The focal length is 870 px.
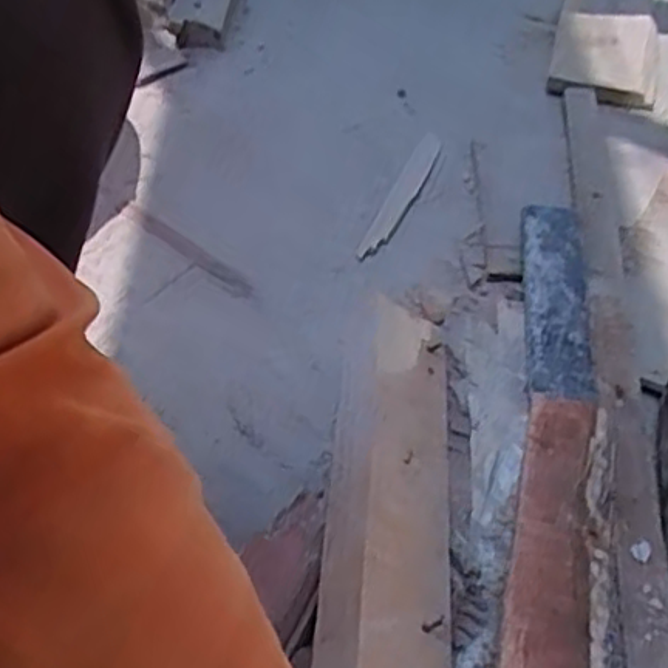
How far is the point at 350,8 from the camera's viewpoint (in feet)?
3.80

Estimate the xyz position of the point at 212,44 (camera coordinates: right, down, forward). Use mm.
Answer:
(-126, -297, 940)

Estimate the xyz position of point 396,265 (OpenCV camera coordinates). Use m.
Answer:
(0.051, -0.054, 0.718)

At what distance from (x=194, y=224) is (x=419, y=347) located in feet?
0.92

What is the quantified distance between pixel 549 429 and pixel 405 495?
0.320 ft

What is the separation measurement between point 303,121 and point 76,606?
2.486ft

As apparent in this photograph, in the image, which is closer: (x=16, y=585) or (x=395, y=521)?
(x=16, y=585)

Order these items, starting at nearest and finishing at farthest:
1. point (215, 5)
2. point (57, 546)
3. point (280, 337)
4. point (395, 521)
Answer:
point (57, 546) < point (395, 521) < point (280, 337) < point (215, 5)

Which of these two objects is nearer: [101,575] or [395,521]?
[101,575]

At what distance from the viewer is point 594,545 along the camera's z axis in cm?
45.8

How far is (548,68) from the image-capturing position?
921 mm

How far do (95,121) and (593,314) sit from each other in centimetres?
45.0

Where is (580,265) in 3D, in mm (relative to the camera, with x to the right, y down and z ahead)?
(188, -51, 678)

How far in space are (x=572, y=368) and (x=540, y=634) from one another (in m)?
0.24

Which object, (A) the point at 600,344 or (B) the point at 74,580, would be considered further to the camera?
(A) the point at 600,344

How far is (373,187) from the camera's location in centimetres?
77.8

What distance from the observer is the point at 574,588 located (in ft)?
1.41

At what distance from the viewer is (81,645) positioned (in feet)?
0.67

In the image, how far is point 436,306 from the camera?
667 mm

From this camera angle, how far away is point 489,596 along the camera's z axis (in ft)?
1.60

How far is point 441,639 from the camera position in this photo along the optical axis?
0.44 metres

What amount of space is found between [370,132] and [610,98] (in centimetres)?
23.5

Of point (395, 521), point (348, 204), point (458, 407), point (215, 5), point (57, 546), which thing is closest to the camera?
point (57, 546)
